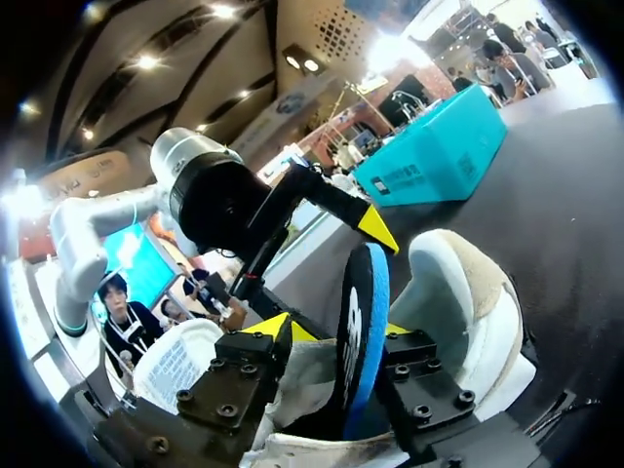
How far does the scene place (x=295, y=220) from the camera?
1.37 metres

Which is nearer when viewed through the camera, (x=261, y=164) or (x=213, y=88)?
(x=213, y=88)

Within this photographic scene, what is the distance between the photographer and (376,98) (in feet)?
16.44

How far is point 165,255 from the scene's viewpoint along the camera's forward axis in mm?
1111

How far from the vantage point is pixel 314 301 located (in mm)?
430

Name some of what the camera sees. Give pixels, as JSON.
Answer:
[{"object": "insole", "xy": [360, 323]}]

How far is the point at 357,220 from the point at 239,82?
655.8 centimetres

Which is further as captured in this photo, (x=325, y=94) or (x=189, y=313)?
(x=325, y=94)

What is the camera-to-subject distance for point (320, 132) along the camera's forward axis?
5.96 meters

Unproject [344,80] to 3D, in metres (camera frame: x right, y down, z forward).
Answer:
(0.555, -4.788, 4.791)

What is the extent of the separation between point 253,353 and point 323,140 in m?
6.79

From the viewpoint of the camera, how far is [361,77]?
14.966 ft

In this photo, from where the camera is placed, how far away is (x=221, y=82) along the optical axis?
12.458 feet

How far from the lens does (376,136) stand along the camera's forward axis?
5.75 metres

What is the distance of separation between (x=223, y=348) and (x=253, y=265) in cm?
10.3

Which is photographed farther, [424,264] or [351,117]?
[351,117]

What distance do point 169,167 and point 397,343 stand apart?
0.28 metres

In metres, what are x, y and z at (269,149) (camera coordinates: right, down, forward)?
(-1.819, -2.900, 5.984)
